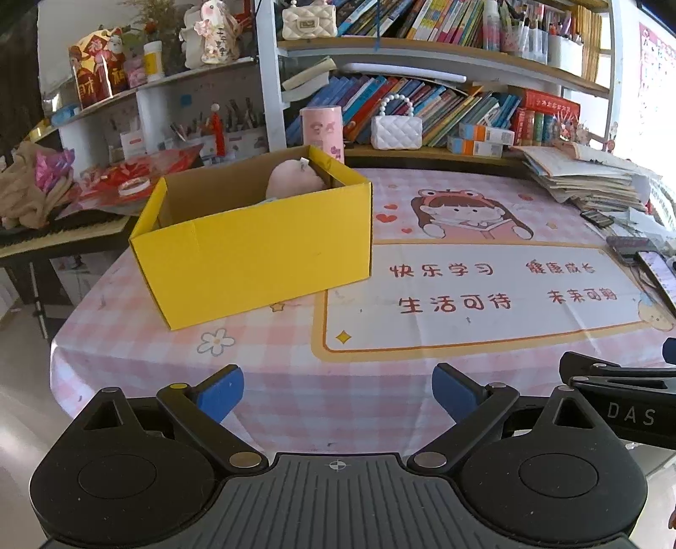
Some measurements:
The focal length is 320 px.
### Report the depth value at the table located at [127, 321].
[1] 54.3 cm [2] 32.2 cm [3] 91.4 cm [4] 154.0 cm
[2]

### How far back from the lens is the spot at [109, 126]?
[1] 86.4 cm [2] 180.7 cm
[1]

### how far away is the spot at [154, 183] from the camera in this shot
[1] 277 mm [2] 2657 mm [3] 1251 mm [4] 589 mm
[4]

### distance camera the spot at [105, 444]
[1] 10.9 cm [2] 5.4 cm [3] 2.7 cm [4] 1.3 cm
[2]

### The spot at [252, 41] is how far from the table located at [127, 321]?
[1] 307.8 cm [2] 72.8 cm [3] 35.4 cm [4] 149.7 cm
[2]

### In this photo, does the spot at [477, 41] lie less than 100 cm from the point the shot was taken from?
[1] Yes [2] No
[1]

